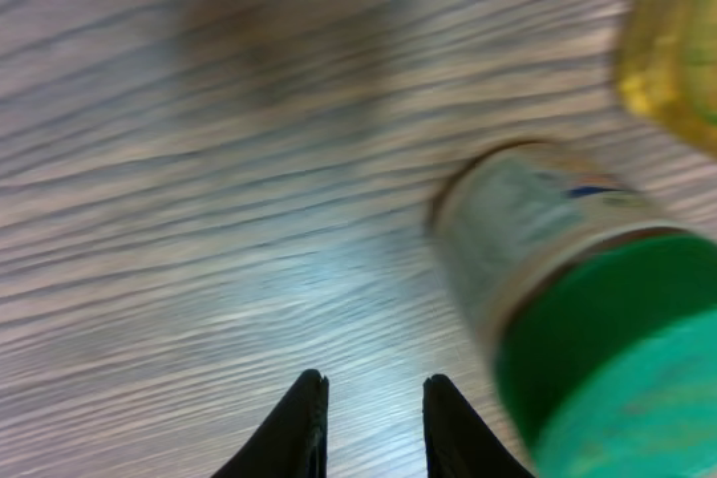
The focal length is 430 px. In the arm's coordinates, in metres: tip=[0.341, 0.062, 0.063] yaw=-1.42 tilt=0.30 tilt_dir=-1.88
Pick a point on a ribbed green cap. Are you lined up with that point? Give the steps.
Ribbed green cap: at (657, 356)
Spot straight below the gripper: (335, 238)
Error right in the image ≈ 0.054 m
Error up in the image ≈ 0.012 m (measured parallel to the ground, though from here the point appears below the landing spot)
Image right, in the arm's axes = (cos(yaw), sin(yaw)) = (cos(-1.42), sin(-1.42)) = (0.150, -0.989)
Image up, in the arm's axes = (-sin(yaw), cos(yaw)) = (0.989, 0.150)
Move = error right × image right + error up × image up = 0.054 × (0.150, -0.989) + 0.012 × (0.989, 0.150) = (0.020, -0.052) m
Goal = tip + move = (0.341, 0.062) + (0.020, -0.052) = (0.361, 0.010) m
Distance to move = √(0.020² + (-0.052)²) = 0.056 m
Lined up (within 0.02 m)? 0.056 ≥ 0.02, so no
